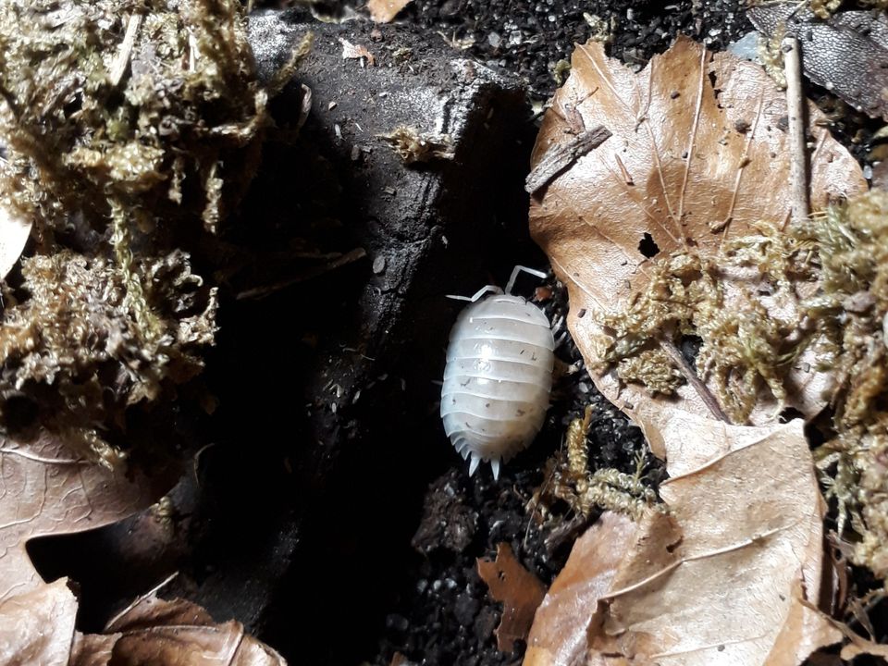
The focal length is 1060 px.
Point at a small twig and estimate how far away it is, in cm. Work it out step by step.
Pixel: (795, 128)
Endpoints: (790, 35), (801, 220)
Span in the image = √((801 - 790)² + (220 - 35)²) = 185 px
True span ≈ 1.6 cm
Distance from the camera = focal length × true span / span in the image = 1060 × 1.6 / 185 = 9.2 cm
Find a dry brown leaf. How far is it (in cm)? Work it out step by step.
Pixel: (672, 188)
Endpoints: (635, 418), (694, 43)
Span in the image = √((694 - 635)² + (418 - 43)²) = 380 px
True span ≈ 3.5 cm
Distance from the camera = focal length × true span / span in the image = 1060 × 3.5 / 380 = 9.8 cm
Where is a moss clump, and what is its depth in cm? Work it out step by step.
Pixel: (715, 321)
Endpoints: (598, 365), (809, 275)
Span in the image = √((809 - 598)² + (365 - 275)²) = 229 px
True span ≈ 2.1 cm
Distance from the camera = focal length × true span / span in the image = 1060 × 2.1 / 229 = 9.7 cm
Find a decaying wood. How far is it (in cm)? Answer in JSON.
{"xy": [564, 157], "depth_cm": 10.1}
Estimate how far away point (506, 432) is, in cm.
10.5
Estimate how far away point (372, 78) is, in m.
0.102
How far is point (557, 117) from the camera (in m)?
0.102
